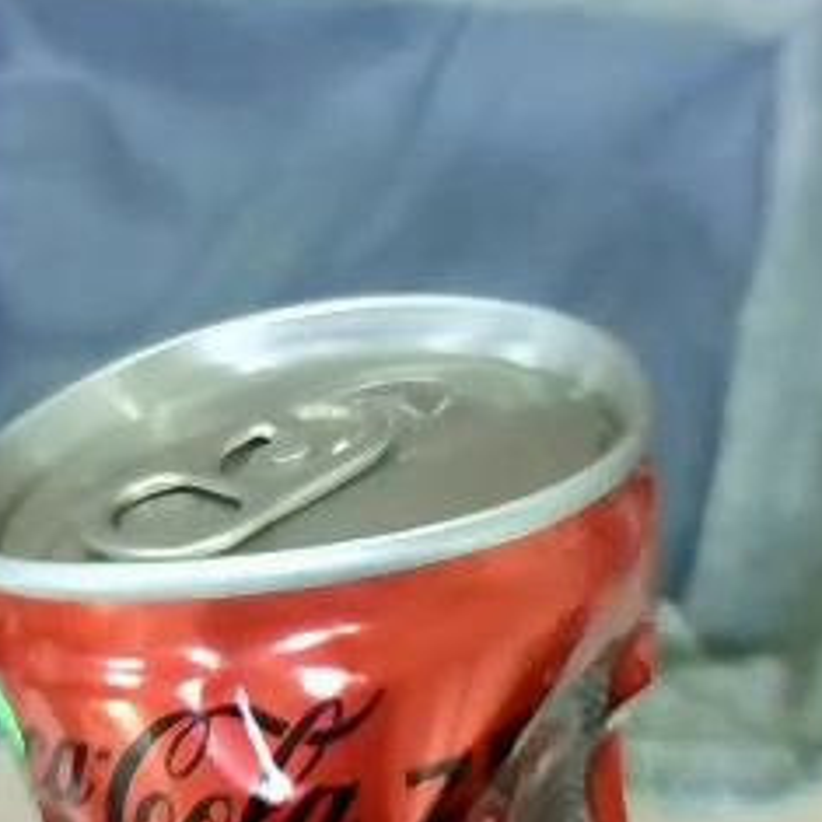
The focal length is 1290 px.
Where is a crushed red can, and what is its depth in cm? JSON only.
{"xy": [316, 568], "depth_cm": 9.7}
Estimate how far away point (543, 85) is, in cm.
31.4
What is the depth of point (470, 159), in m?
0.322
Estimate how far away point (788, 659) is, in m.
0.335
